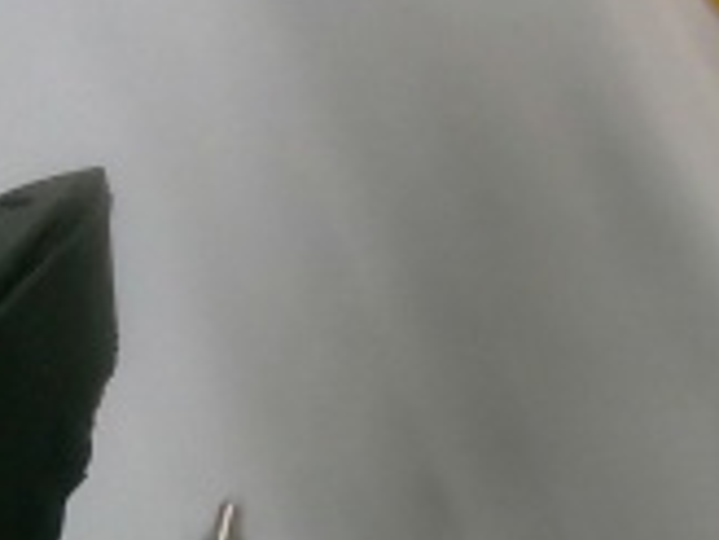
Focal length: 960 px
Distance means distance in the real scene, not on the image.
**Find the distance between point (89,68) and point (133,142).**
About 22 millimetres.

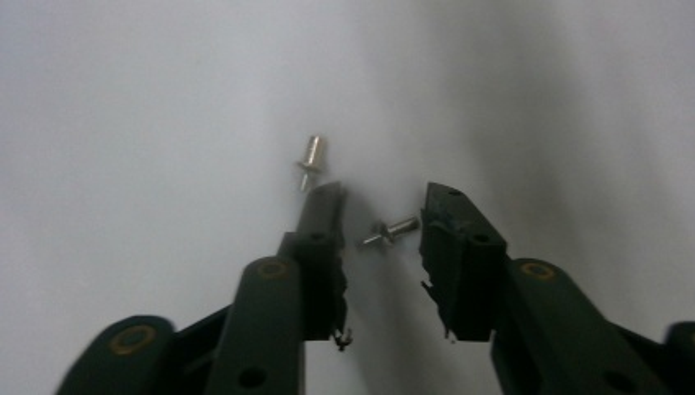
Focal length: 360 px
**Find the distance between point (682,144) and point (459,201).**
About 83 millimetres.

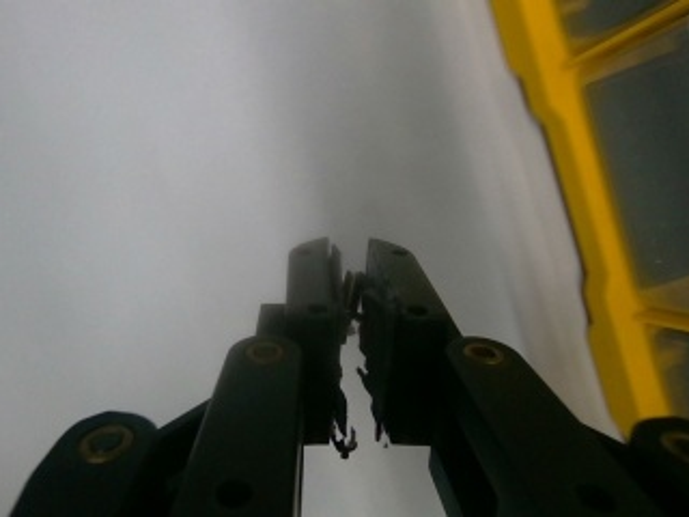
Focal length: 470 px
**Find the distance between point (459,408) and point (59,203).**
About 204 millimetres.

